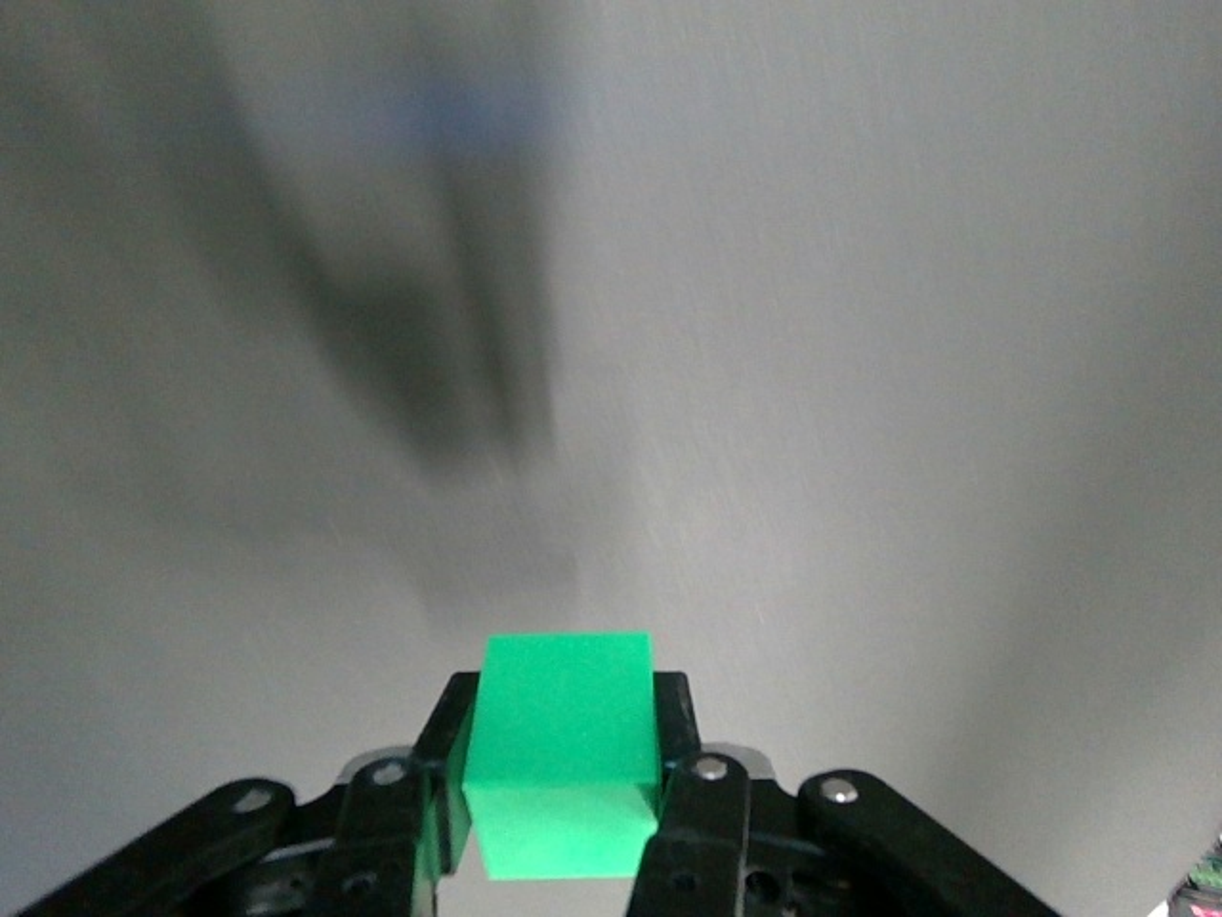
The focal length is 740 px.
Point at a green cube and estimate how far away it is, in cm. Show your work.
Location: (564, 747)
Opposite edges: (561, 633), (561, 877)
Size in the image = 877 − 633 = 244 px
Real size ≈ 4.6 cm
Distance = focal length × real size ÷ size in the image = 740 × 4.6 ÷ 244 = 14.0 cm
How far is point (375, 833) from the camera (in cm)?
9.9
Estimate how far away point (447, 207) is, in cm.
15.3
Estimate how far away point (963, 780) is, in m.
0.34
